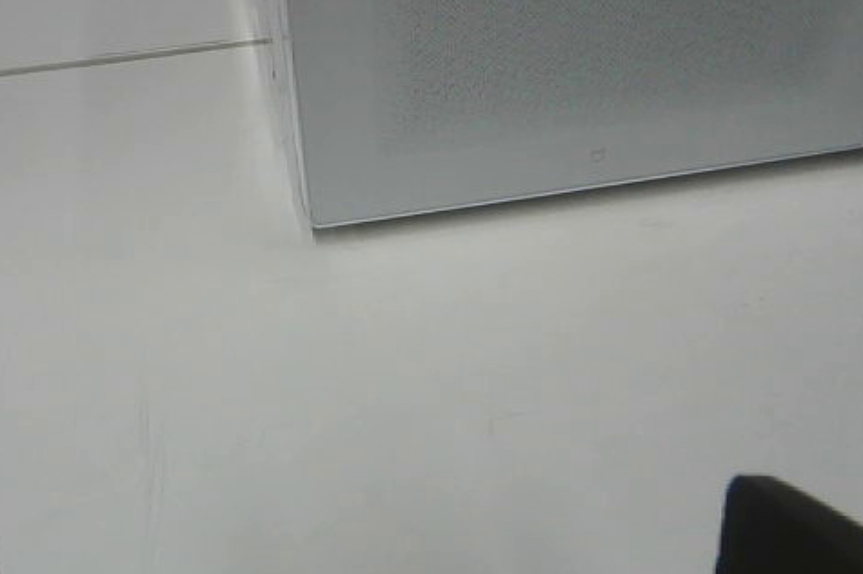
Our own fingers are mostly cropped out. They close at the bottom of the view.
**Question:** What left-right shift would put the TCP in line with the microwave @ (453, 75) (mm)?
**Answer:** 51 millimetres right.

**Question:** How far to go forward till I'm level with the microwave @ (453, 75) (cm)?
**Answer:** Around 37.6 centimetres.

